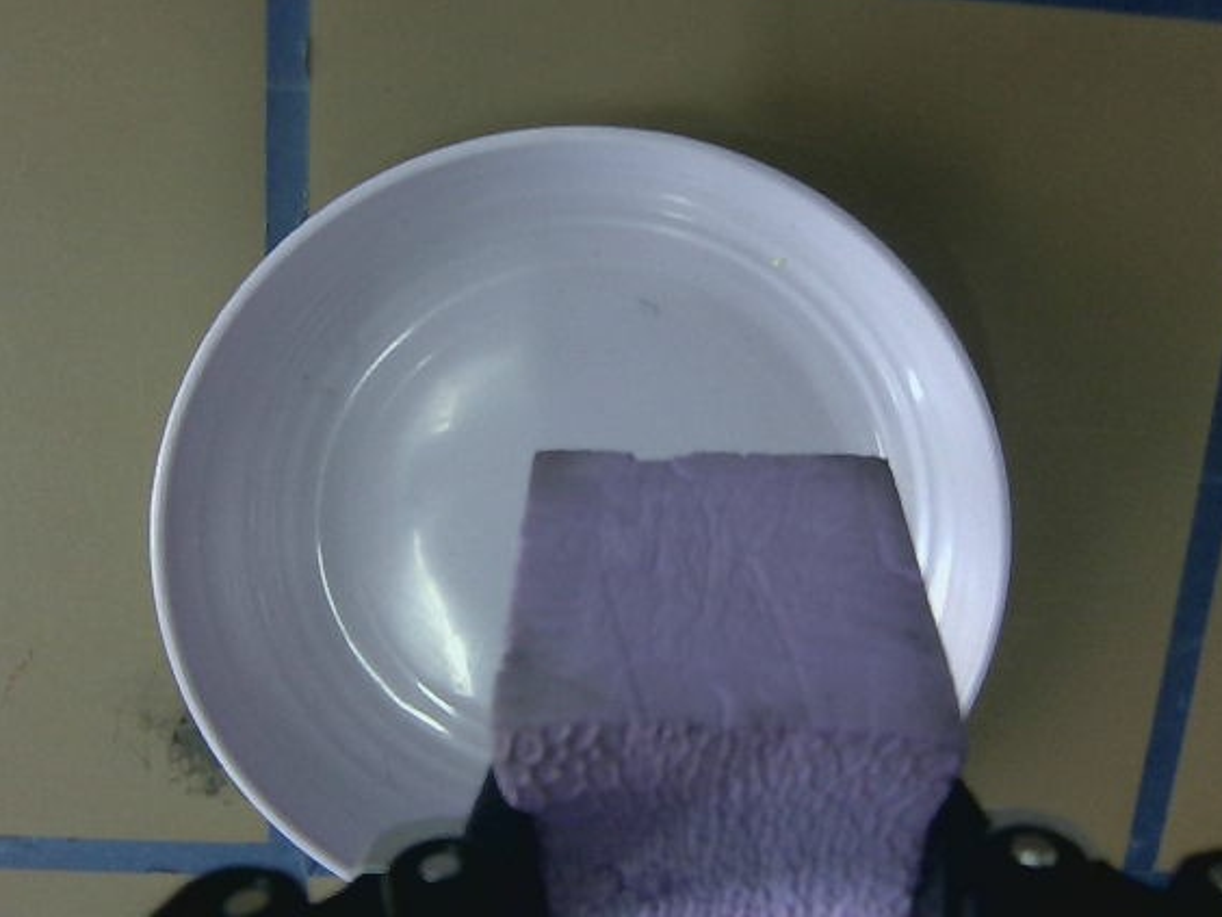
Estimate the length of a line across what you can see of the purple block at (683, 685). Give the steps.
True span ≈ 5.4 cm
Opposite edges: (499, 685), (952, 685)
Span in the image = 952 − 499 = 453 px
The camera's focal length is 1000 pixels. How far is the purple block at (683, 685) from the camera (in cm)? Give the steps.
Depth = focal length × true span / span in the image = 1000 × 5.4 / 453 = 11.9 cm
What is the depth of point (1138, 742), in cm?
27.8
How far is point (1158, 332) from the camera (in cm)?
25.5
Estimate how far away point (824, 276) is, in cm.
23.5
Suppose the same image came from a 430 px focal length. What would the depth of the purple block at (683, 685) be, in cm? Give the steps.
Depth = focal length × true span / span in the image = 430 × 5.4 / 453 = 5.1 cm
